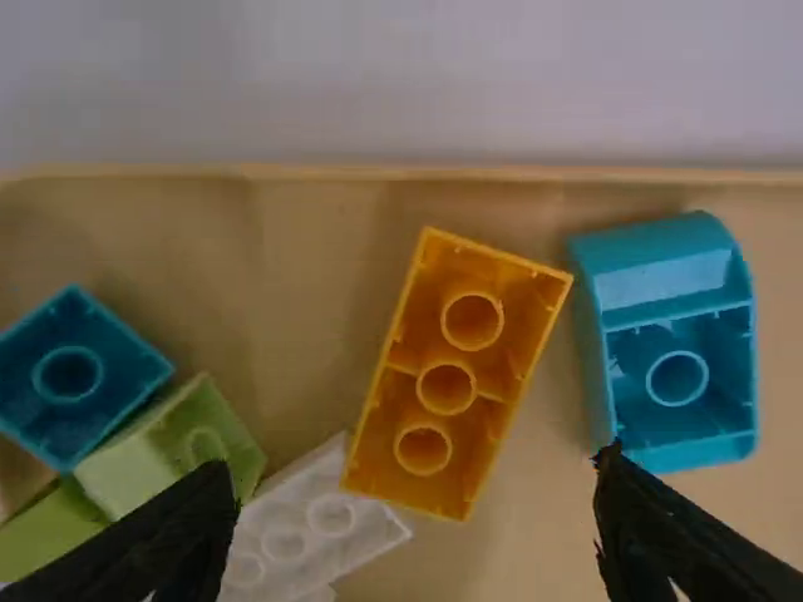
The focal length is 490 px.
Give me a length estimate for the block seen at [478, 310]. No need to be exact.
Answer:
About 0.06 m
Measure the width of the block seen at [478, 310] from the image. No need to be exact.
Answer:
About 0.03 m
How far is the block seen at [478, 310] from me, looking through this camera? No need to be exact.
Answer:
About 0.11 m
